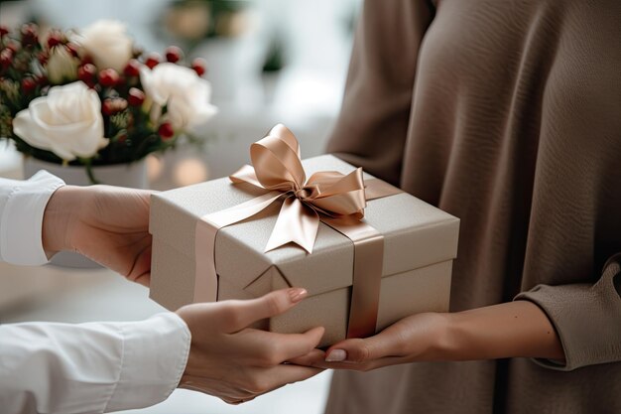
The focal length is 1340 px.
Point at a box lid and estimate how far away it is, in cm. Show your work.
Location: (293, 262)
Edges: (150, 223), (456, 241)
Size in the image = sqrt((456 - 150)^2 + (241 - 223)^2) = 307 px
Physical size: about 26.2 cm
Depth = focal length * physical size / size in the image = 1340 * 26.2 / 307 = 114.4 cm
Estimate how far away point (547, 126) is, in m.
1.196
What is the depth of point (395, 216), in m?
1.155
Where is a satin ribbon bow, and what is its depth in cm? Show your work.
Location: (300, 190)
Edges: (250, 153), (356, 220)
Size in the image = sqrt((356 - 250)^2 + (220 - 153)^2) = 125 px
Physical size: about 10.8 cm
Depth = focal length * physical size / size in the image = 1340 * 10.8 / 125 = 115.8 cm
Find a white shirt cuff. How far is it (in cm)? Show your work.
Location: (151, 361)
Edges: (126, 408), (176, 314)
Size in the image = sqrt((176 - 126)^2 + (408 - 314)^2) = 106 px
Physical size: about 8.6 cm
Depth = focal length * physical size / size in the image = 1340 * 8.6 / 106 = 108.7 cm
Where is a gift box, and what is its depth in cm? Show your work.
Location: (293, 265)
Edges: (153, 244), (450, 268)
Size in the image = sqrt((450 - 153)^2 + (268 - 244)^2) = 298 px
Physical size: about 25.5 cm
Depth = focal length * physical size / size in the image = 1340 * 25.5 / 298 = 114.7 cm
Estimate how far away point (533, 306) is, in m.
1.188
